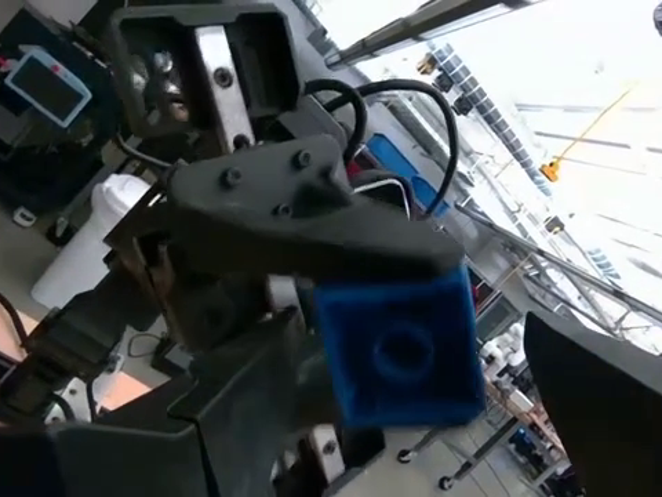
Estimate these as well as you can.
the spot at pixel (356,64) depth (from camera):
376.9 cm
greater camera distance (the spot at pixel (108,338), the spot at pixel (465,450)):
the spot at pixel (465,450)
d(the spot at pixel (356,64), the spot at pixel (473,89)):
107.5 cm
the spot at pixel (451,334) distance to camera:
9.5 cm
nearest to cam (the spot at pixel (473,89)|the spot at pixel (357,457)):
the spot at pixel (357,457)
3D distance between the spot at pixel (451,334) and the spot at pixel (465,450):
429.7 cm
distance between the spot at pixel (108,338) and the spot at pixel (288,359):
49.8 cm
